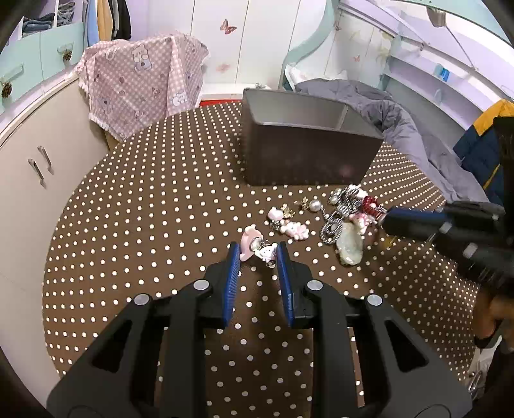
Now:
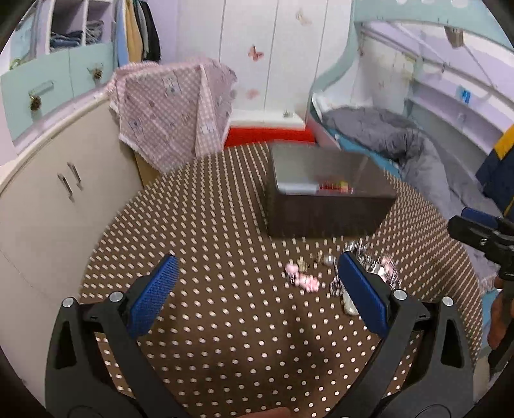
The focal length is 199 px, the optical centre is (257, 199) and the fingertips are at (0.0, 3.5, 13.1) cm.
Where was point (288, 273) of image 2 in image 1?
[272, 220]
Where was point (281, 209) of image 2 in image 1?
[259, 150]
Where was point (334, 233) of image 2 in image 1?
[318, 181]
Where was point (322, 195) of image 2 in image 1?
[306, 127]
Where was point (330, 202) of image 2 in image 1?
[314, 137]
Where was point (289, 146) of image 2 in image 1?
[265, 90]
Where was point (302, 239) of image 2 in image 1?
[284, 186]
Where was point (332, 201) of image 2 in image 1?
[316, 137]
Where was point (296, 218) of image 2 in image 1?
[276, 161]
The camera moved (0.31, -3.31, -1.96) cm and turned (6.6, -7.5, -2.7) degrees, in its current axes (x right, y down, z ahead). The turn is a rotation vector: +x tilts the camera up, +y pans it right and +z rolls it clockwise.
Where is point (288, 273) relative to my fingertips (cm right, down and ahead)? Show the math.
In image 1: (272, 220)
Lens distortion: too large to triangulate
Depth by eye ≈ 17.9 cm
Right of the camera ≈ 2.9 cm
Down from the camera ≈ 7.1 cm
From the fingertips = (right, down, depth) - fingertips = (2.9, 7.1, 17.9) - (0.0, 3.5, 13.1) = (2.9, 3.6, 4.8) cm
Would closing now pinch that exact spot? no
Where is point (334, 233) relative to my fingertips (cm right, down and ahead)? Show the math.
In image 1: (318, 181)
Lens distortion: too large to triangulate
Depth by eye ≈ 21.3 cm
Right of the camera ≈ 8.7 cm
Down from the camera ≈ 3.9 cm
From the fingertips = (right, down, depth) - fingertips = (8.7, 3.9, 21.3) - (0.0, 3.5, 13.1) = (8.7, 0.4, 8.2) cm
Would closing now pinch that exact spot? no
